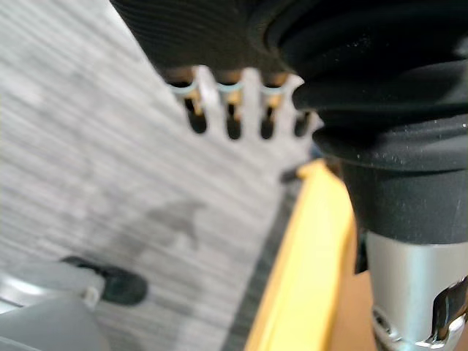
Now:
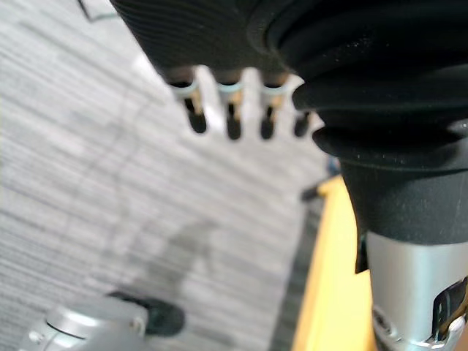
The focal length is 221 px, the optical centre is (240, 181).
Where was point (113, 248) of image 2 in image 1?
[72, 211]
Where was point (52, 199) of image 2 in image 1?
[2, 152]
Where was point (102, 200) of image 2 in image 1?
[60, 159]
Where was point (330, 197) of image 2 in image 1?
[308, 180]
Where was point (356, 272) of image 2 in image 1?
on the gripper
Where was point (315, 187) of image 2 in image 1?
[295, 169]
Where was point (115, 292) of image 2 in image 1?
[72, 257]
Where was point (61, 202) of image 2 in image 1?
[12, 156]
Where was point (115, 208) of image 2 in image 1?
[75, 168]
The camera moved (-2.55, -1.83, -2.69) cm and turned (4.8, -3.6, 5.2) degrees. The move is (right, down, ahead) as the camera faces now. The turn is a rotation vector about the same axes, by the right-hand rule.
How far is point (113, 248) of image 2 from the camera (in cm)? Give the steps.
Same point in image 1: (72, 211)
Lens distortion: small
Corrected for the turn = (72, 211) rotated by (-4.8, 3.6, -5.2) degrees = (94, 243)
Shift in x = 94 - 113 = -19 px
Pixels from centre = 94 - 240 = -146 px
Depth = (focal length * move right - pixels from centre * move ahead) / shift = (221 * (-2.55) - (-146) * (-2.69)) / (-19) = (-563.55 - 392.74) / (-19) = -956.29 / (-19) = 50.3 cm
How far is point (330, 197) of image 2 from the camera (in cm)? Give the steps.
Same point in image 1: (308, 180)
Lens distortion: small
Corrected for the turn = (308, 180) rotated by (-4.8, 3.6, -5.2) degrees = (324, 192)
Shift in x = 324 - 330 = -6 px, too small to triangulate
Depth ≈ 59.0 cm
